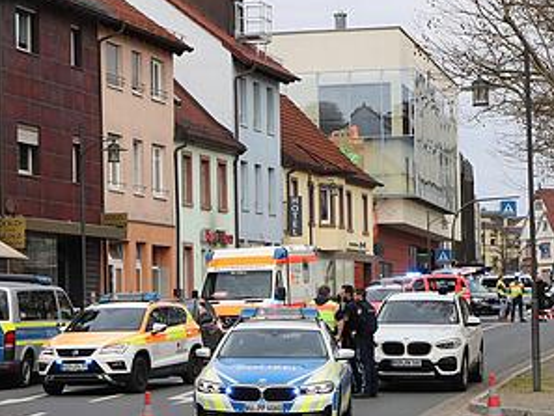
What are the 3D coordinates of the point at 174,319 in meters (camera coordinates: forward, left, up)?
(35.26, 1.94, -2.12)

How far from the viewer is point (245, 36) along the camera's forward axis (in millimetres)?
79210

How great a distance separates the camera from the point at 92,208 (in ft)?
183

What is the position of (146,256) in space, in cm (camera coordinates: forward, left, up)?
(6162, 431, -161)

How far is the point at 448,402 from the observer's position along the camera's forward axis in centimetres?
3035

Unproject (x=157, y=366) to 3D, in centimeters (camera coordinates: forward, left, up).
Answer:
(3423, 219, -291)

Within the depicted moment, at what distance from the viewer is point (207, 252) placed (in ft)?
224

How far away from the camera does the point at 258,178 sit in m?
76.1

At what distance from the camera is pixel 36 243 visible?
5178 cm

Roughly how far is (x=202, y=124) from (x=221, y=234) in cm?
423

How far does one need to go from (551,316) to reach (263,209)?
508 inches

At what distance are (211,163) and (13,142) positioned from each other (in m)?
19.8

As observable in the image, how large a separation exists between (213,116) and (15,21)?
22195mm

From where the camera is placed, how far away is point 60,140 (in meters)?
53.7

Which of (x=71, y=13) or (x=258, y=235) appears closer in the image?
(x=71, y=13)

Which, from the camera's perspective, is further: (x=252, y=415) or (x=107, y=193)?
(x=107, y=193)

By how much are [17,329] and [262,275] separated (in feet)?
25.8

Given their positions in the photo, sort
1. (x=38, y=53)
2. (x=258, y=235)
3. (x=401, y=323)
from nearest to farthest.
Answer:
(x=401, y=323) < (x=38, y=53) < (x=258, y=235)

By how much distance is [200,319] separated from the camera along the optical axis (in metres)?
38.5

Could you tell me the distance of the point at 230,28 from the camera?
76714 millimetres

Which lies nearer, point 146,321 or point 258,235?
point 146,321

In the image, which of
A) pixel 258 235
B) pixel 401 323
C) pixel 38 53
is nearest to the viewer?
pixel 401 323

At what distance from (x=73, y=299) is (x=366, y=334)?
25107 millimetres
